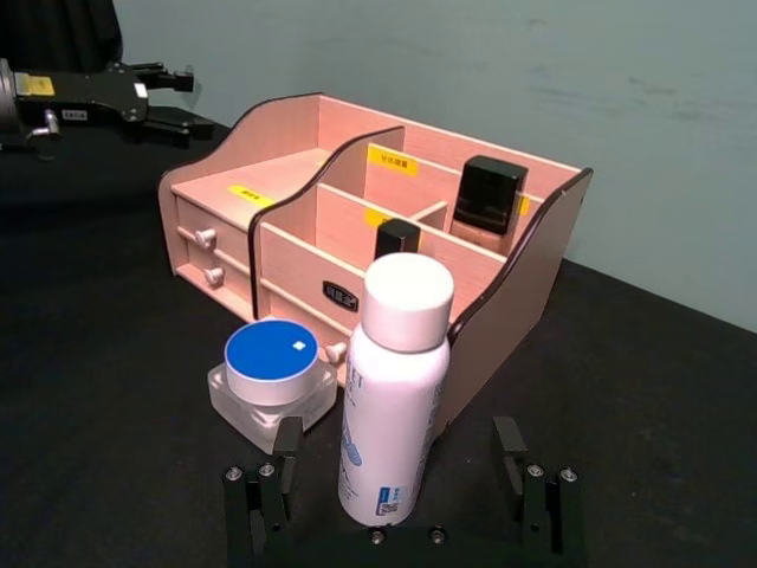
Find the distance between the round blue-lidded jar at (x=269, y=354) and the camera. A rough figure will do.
0.27 m.

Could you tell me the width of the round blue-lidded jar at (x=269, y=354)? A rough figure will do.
0.05 m.

